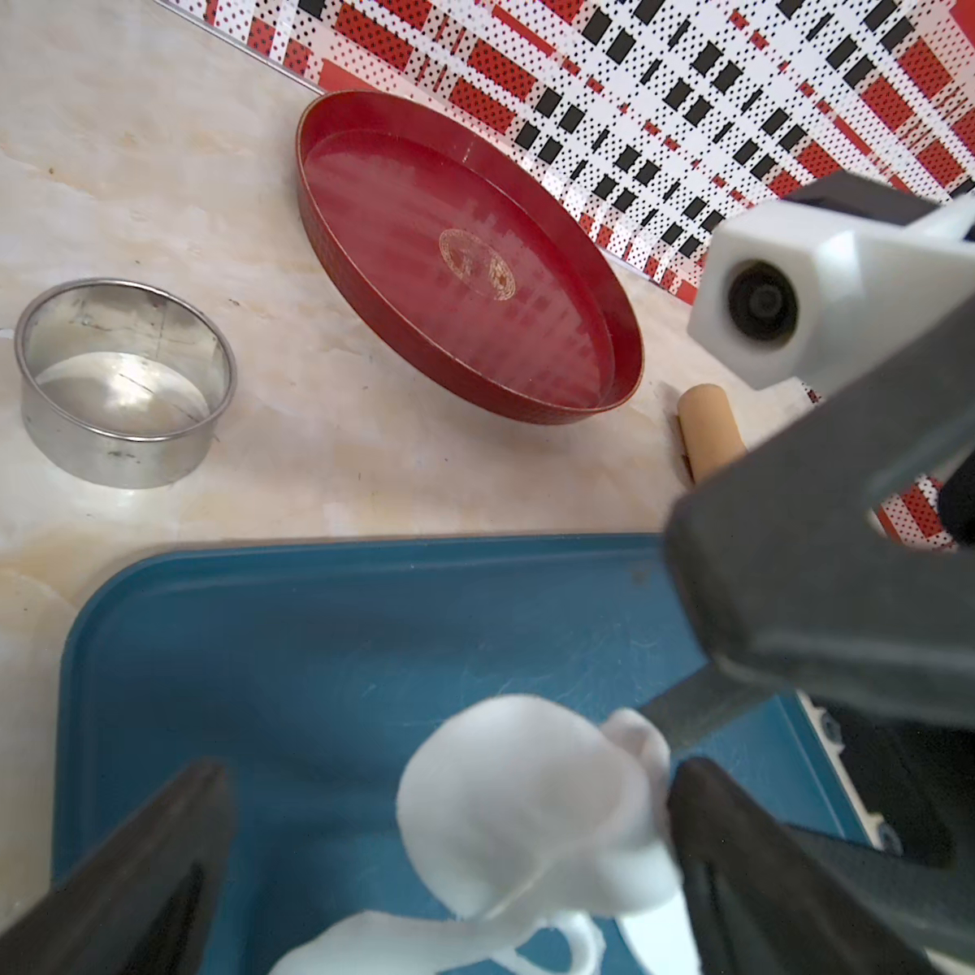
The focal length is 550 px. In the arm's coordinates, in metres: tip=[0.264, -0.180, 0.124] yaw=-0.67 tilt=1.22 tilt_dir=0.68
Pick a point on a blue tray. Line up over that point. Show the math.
Blue tray: at (292, 661)
Going straight down, the gripper lands at: (445, 790)
Error right in the picture ≈ -0.002 m
Error up in the picture ≈ 0.059 m
Picture right, in the arm's axes = (cos(yaw), sin(yaw)) = (cos(-0.67), sin(-0.67)) = (0.784, -0.621)
Picture up, in the arm's axes = (-sin(yaw), cos(yaw)) = (0.621, 0.784)
Move = error right × picture right + error up × picture up = -0.002 × (0.784, -0.621) + 0.059 × (0.621, 0.784) = (0.035, 0.047) m
Target = tip + move = (0.264, -0.180) + (0.035, 0.047) = (0.299, -0.133) m
Length of the move = √(0.035² + 0.047²) = 0.059 m
Lined up before moving (within 0.02 m)? 0.059 ≥ 0.02, so no
